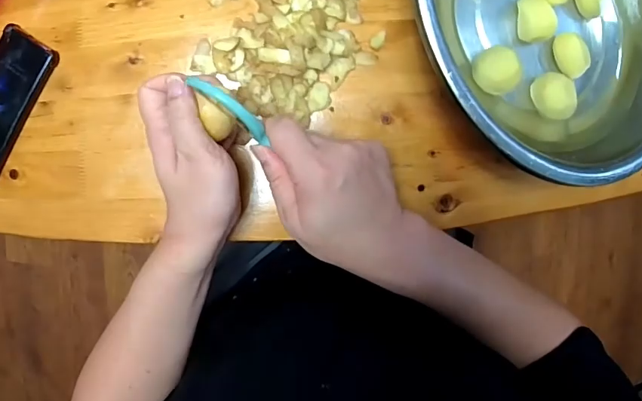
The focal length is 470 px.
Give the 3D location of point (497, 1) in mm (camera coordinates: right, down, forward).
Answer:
(178, -181, 397)

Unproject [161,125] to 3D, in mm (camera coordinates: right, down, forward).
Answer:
(-118, -54, 327)

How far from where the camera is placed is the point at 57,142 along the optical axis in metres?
0.413

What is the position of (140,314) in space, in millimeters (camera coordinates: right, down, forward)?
(-145, 100, 361)

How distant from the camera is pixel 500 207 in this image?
43.1cm

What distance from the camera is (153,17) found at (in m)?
0.402

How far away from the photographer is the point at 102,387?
364mm

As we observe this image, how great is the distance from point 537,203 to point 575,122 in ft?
0.292

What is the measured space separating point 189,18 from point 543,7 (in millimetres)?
341

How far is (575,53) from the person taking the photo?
38.2cm

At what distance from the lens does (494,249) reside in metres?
1.262

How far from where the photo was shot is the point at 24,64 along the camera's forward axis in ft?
1.305

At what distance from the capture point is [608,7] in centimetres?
39.2

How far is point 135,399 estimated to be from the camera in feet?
1.217
